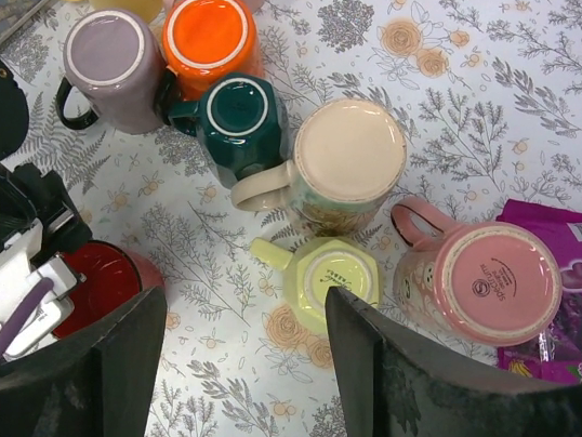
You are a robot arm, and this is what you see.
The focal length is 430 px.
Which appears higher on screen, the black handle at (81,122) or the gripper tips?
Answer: The black handle at (81,122) is higher in the picture.
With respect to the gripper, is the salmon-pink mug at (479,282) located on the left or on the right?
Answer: The answer is right.
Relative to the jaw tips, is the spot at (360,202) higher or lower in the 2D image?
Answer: The spot at (360,202) is higher in the 2D image.
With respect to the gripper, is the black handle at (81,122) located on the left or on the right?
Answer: The answer is left.
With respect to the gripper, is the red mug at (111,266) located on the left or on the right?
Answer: The answer is left.
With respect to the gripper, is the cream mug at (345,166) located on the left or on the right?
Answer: The answer is right.
